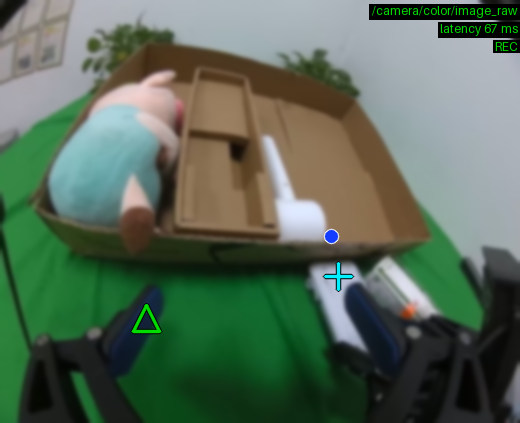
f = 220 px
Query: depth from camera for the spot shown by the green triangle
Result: About 0.082m
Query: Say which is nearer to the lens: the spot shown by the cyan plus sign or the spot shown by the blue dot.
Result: The spot shown by the cyan plus sign
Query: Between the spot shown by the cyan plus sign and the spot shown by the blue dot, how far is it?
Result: About 0.081m
